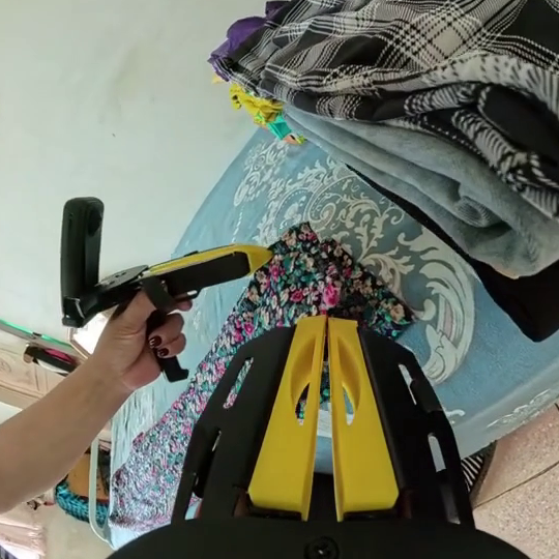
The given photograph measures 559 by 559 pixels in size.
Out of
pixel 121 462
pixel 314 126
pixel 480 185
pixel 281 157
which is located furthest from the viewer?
pixel 121 462

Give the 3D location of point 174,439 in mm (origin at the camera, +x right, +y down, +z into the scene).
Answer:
(-278, 387, 641)

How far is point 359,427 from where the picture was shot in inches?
2.68

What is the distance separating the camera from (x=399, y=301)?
284 mm

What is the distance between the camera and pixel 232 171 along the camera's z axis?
1209 millimetres

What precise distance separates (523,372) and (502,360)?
0.034 m

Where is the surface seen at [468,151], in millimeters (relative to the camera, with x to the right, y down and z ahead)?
(77, -58, 103)

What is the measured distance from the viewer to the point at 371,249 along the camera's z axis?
0.366m

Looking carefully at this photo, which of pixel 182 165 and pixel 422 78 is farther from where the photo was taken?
pixel 182 165

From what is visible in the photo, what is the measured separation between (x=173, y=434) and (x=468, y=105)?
0.802 meters

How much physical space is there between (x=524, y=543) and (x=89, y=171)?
2.190 metres

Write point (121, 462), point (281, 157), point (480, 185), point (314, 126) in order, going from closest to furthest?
1. point (480, 185)
2. point (314, 126)
3. point (281, 157)
4. point (121, 462)

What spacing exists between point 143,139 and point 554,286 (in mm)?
1461

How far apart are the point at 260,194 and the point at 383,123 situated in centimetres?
68.6

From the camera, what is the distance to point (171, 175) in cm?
131.5

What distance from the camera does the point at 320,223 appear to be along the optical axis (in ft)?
1.626

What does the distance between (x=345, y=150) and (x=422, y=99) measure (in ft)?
0.417

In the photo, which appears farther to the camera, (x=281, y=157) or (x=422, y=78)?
(x=281, y=157)

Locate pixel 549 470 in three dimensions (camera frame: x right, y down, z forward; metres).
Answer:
(0.750, 0.509, 0.459)

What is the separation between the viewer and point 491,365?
221mm

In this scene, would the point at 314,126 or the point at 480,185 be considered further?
the point at 314,126

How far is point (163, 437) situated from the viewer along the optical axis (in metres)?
0.708

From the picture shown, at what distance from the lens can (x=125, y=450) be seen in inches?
44.75
